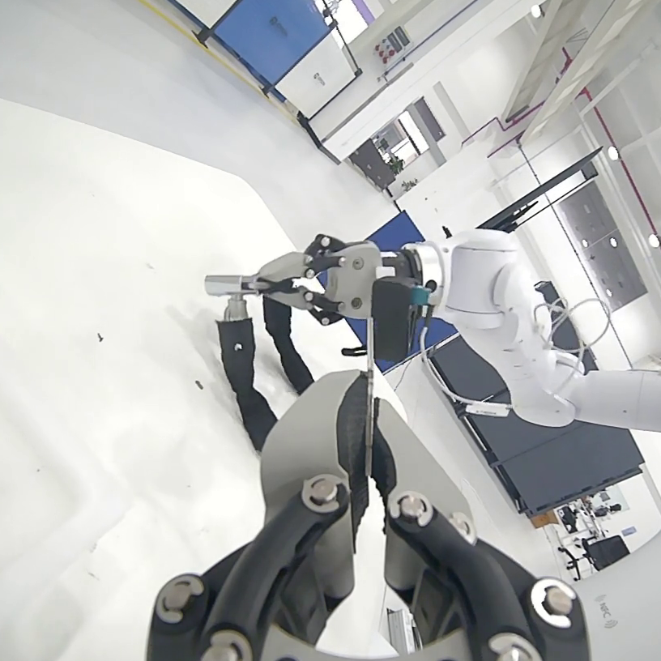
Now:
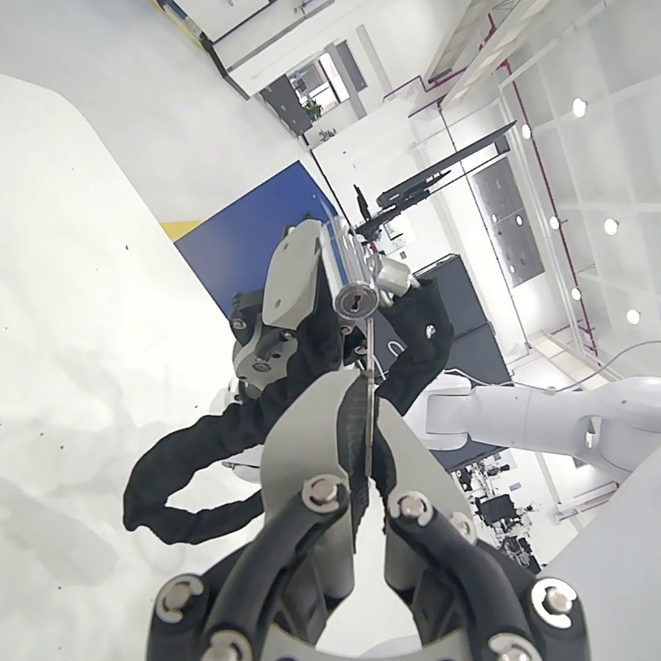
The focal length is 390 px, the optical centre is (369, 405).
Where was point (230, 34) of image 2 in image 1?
[323, 109]
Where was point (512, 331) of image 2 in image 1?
[614, 359]
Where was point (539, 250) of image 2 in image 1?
[639, 270]
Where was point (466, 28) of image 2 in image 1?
[541, 65]
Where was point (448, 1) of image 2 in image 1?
[521, 44]
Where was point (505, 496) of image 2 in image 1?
[617, 537]
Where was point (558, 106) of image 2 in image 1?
[646, 124]
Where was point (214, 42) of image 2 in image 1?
[309, 119]
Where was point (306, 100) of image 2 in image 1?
[389, 157]
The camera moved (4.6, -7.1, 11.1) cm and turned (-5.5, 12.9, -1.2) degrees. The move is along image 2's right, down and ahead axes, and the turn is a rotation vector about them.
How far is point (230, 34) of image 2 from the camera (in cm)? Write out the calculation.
Same point in image 1: (323, 109)
Lens distortion: too large to triangulate
Depth ≈ 424.4 cm
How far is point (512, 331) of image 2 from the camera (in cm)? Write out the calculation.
Same point in image 1: (614, 359)
Lens distortion: small
Without the rotation = (614, 359) rotated by (5.5, -12.9, 1.2) degrees = (509, 331)
Parallax in x = 509 - 512 = -3 px, too small to triangulate
Depth ≈ 687.4 cm
